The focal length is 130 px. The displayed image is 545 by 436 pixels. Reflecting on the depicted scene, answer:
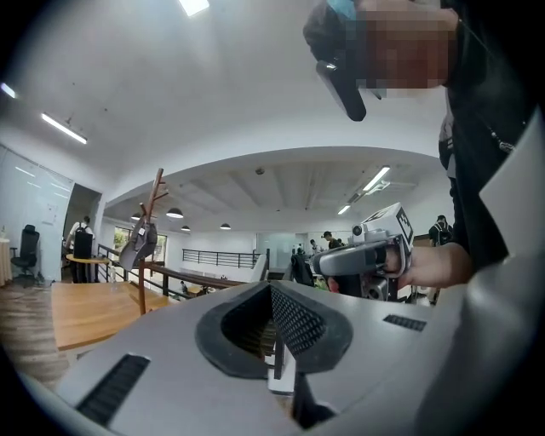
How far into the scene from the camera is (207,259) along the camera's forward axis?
685.0 cm

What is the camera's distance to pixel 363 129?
90.2 cm

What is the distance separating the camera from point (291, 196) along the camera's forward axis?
5035mm

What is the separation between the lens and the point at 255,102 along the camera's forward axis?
3.880ft

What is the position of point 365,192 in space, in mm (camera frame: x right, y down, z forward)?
(2566, -698, 3017)

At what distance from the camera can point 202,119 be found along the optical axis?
1342mm

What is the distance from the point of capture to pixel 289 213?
256.92 inches

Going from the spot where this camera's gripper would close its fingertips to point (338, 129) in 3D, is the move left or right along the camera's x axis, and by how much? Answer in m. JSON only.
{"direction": "right", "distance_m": 0.596}

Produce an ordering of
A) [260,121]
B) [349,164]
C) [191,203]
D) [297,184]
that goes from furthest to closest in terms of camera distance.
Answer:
[191,203], [297,184], [349,164], [260,121]

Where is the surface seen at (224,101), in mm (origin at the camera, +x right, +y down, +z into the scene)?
(-624, -1554, 1306)

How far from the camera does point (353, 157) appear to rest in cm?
102.3

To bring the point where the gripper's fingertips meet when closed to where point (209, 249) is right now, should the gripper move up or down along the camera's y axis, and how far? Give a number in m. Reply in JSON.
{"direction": "down", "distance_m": 1.717}

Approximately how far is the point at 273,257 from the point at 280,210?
2.50 meters

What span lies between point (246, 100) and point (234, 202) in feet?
16.04

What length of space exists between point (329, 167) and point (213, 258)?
711.8 cm

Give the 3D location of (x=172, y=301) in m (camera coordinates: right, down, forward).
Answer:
(-0.844, 0.714, 0.822)

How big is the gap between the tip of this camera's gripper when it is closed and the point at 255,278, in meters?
5.00

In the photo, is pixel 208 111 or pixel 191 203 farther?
pixel 191 203

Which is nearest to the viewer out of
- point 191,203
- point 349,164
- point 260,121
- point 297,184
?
point 260,121

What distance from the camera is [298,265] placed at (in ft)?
6.44

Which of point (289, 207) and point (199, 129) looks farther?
point (289, 207)

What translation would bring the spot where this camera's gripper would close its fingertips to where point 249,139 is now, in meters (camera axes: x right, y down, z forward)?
(-0.213, -0.813, 1.000)

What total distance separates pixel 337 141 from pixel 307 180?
2995 millimetres

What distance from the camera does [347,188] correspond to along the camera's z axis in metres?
3.94

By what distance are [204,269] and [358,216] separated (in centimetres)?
899.8

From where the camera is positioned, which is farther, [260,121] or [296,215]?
[296,215]

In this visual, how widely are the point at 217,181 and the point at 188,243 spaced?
5270 millimetres
